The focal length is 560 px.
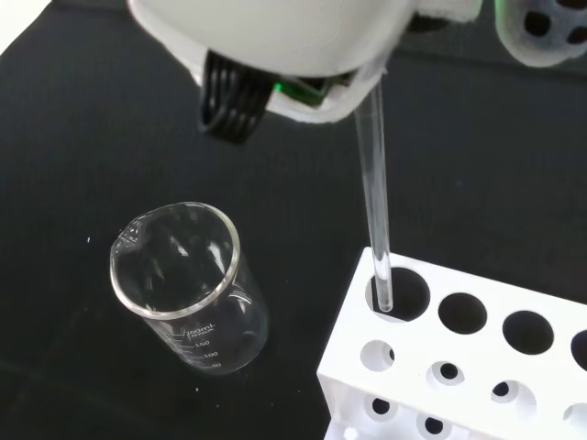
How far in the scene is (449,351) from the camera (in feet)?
0.815

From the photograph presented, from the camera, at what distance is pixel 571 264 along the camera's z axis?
35.3 centimetres

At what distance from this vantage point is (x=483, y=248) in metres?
0.367

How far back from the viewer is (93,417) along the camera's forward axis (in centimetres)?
34.8

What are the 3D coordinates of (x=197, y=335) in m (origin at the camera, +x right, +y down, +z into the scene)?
(-0.052, 0.061, 0.295)

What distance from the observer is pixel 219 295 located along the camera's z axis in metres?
0.273

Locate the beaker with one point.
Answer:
(190, 289)

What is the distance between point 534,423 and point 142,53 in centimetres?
45.7

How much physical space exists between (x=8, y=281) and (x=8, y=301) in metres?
0.016

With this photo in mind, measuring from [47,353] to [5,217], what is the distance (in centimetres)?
13.2

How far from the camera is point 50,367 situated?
1.217ft

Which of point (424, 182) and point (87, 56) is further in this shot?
point (87, 56)

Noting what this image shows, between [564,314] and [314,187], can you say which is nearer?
[564,314]

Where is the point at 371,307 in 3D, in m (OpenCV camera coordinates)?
(0.036, 0.042, 0.267)

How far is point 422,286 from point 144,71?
359 millimetres

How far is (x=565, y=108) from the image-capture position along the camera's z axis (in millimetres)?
419

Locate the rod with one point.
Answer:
[375,211]

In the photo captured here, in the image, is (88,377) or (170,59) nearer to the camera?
(88,377)

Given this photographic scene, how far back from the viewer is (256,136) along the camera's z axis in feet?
1.489
